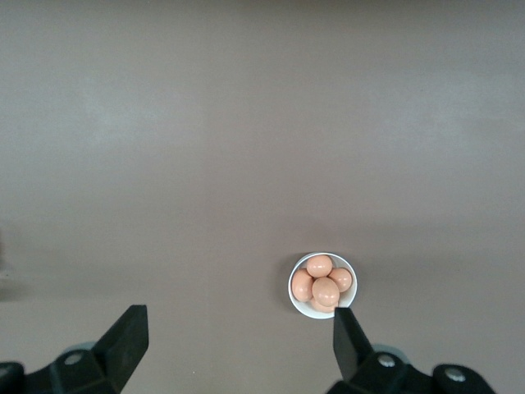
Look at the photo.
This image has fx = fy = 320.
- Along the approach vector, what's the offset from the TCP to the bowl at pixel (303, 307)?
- 369 mm
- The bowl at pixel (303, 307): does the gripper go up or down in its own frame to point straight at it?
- down
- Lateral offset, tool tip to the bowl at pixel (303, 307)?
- right by 83 mm
